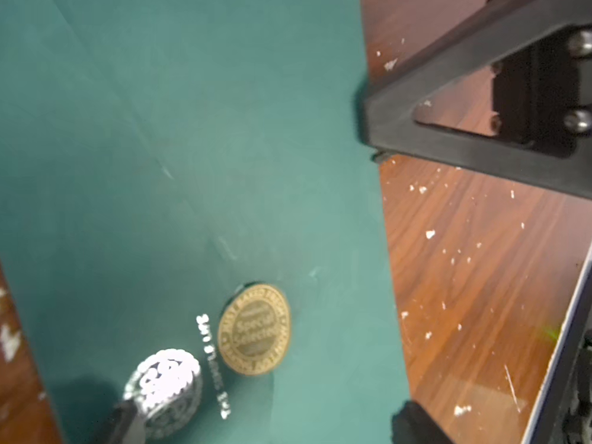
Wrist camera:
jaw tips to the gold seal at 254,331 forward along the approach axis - 24 millimetres
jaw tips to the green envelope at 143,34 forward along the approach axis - 44 millimetres
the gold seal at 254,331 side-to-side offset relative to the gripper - left: 3 millimetres
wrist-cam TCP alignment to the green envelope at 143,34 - left: 31 millimetres, then up: 74 millimetres
